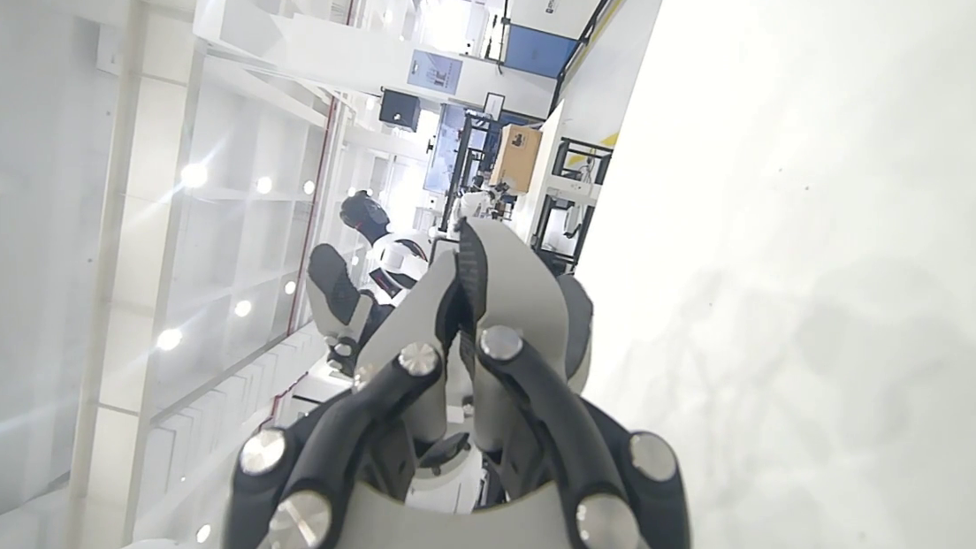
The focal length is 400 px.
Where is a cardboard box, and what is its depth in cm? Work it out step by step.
Location: (514, 163)
Opposite edges: (509, 187), (524, 126)
Apparent size = sqrt((524 - 509)^2 + (187 - 126)^2) = 63 px
True size ≈ 28.3 cm
Depth = focal length * true size / apparent size = 400 * 28.3 / 63 = 179.7 cm
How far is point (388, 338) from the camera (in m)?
0.10
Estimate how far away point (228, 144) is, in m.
3.67
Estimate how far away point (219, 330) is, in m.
4.09
